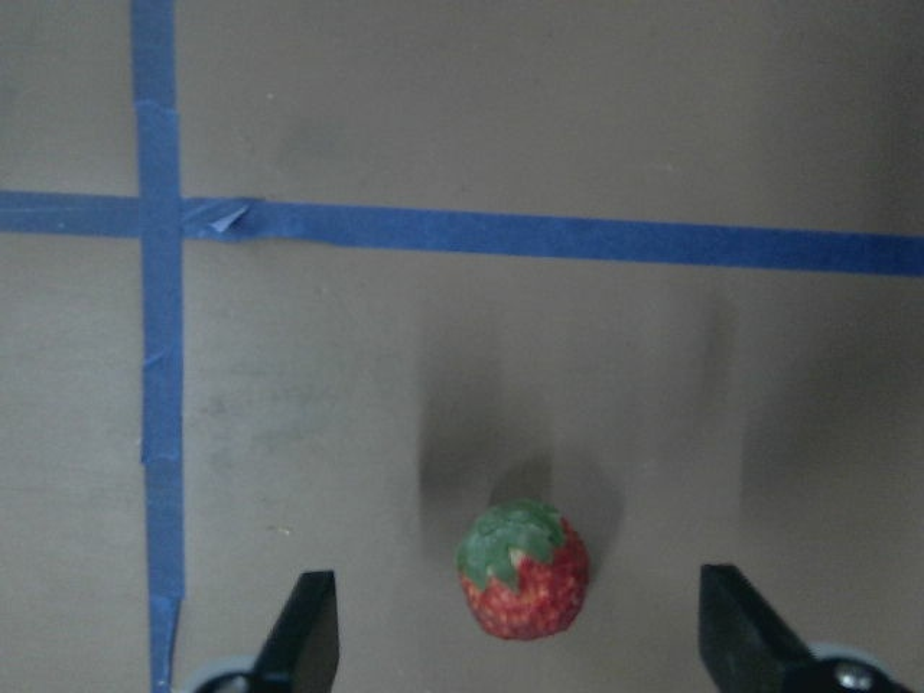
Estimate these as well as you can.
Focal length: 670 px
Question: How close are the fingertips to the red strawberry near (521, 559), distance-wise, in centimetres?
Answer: 1.3

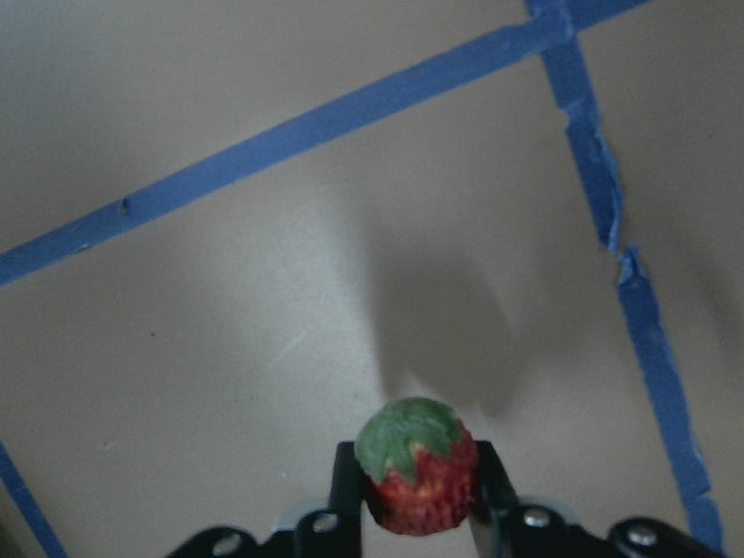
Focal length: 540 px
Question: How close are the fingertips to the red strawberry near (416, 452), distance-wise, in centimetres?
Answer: 4.0

